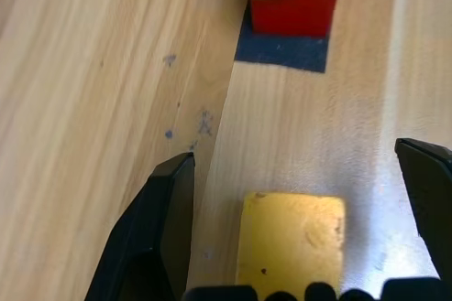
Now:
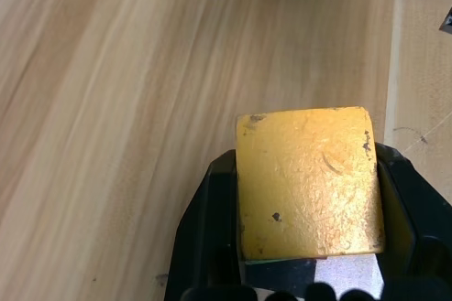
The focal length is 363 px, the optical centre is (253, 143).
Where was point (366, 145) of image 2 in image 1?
moved
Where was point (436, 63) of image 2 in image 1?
out of view
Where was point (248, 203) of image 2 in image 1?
moved
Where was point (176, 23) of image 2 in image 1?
out of view
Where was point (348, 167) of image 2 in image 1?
moved
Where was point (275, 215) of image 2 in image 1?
moved
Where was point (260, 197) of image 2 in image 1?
moved
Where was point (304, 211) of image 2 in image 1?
moved
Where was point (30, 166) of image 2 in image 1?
out of view
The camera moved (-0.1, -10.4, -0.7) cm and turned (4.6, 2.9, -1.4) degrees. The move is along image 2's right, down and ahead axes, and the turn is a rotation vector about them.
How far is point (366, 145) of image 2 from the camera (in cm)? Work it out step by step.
Match in image 1: it moved, so can't triangulate
Depth by eye ≈ 11.0 cm
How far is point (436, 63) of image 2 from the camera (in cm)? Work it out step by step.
Match in image 1: out of view, so can't triangulate
Depth by eye ≈ 24.8 cm
